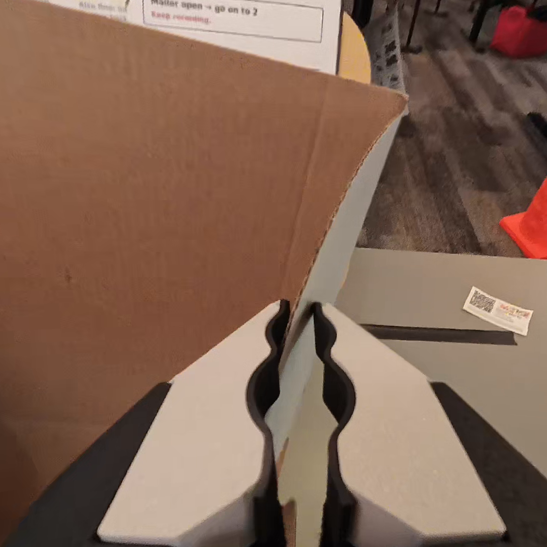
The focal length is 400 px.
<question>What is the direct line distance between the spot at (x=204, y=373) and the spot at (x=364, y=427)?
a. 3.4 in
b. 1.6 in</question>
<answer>b</answer>
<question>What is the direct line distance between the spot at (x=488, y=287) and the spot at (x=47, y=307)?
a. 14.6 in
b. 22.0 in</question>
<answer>b</answer>
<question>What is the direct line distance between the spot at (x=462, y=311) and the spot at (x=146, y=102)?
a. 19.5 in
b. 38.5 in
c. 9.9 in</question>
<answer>a</answer>
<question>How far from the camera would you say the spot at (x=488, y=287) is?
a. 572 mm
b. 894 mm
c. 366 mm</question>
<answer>a</answer>
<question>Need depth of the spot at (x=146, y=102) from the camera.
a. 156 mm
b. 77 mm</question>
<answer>a</answer>
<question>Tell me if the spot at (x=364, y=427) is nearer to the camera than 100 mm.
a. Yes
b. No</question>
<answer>a</answer>
